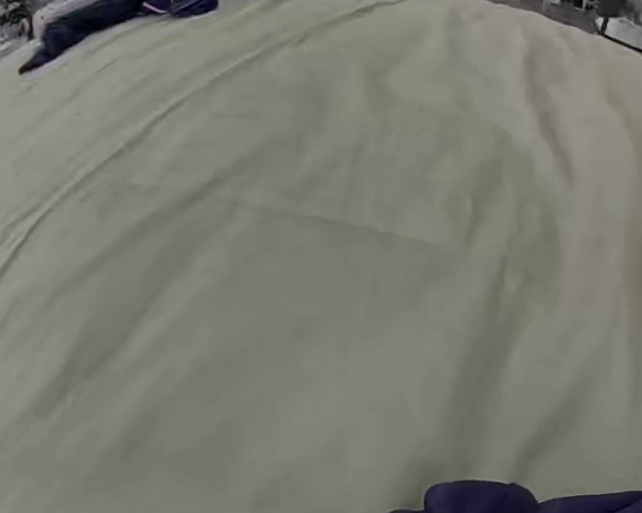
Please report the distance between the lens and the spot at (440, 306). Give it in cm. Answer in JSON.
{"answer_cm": 16}
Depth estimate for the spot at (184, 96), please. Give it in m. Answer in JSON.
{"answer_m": 0.33}
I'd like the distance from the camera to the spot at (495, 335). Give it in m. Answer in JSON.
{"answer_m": 0.15}
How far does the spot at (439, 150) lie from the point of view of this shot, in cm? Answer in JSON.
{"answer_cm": 24}
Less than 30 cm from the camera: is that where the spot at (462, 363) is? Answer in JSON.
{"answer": true}
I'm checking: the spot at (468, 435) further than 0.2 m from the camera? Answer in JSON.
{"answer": false}
